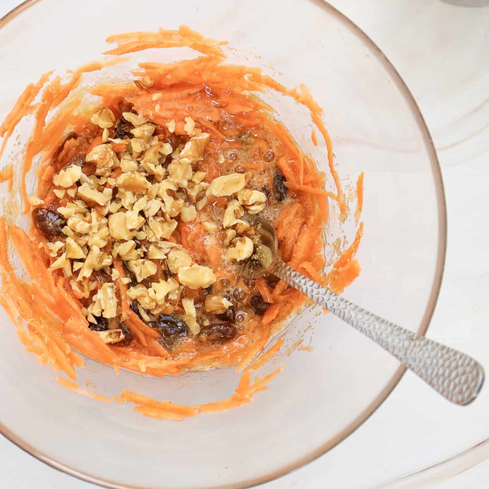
depth at the metal spoon (cm): 36.5
